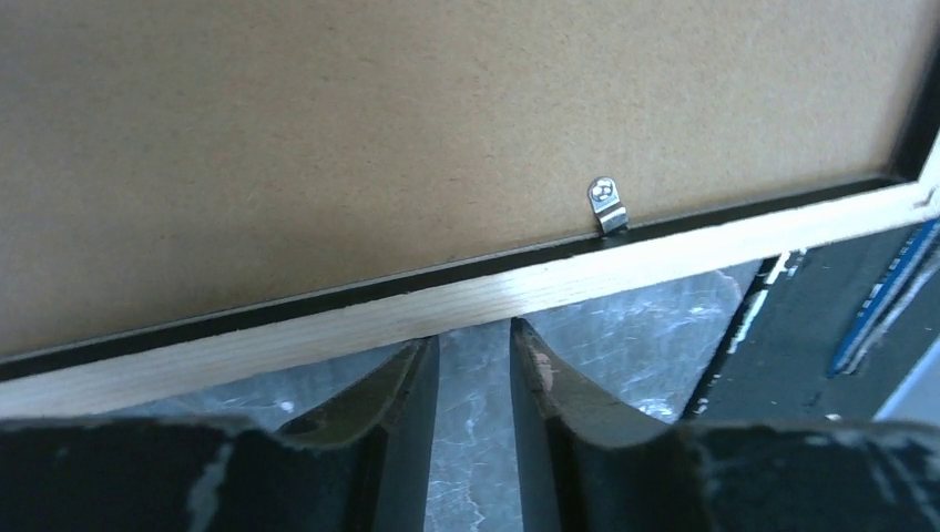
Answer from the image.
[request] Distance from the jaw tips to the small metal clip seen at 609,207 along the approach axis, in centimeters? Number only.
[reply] 2.4
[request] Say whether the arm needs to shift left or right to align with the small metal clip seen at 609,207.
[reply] right
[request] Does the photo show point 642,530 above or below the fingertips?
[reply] below
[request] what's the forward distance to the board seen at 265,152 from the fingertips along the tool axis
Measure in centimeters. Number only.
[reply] 1.2
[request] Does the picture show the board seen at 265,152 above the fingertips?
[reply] yes
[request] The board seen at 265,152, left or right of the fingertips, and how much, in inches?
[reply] left 1.9
